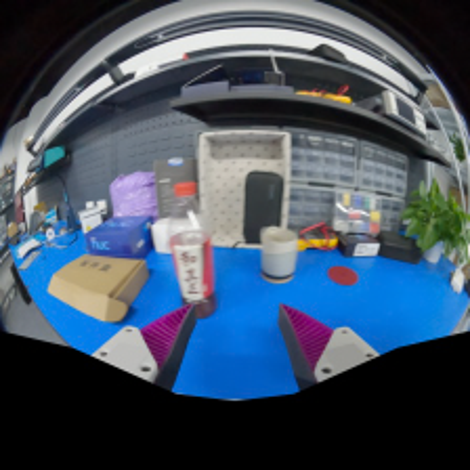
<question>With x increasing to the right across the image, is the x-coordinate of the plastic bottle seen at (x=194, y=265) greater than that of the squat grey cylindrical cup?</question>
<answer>No</answer>
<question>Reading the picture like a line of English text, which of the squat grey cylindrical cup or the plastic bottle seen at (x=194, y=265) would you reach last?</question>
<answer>The squat grey cylindrical cup</answer>
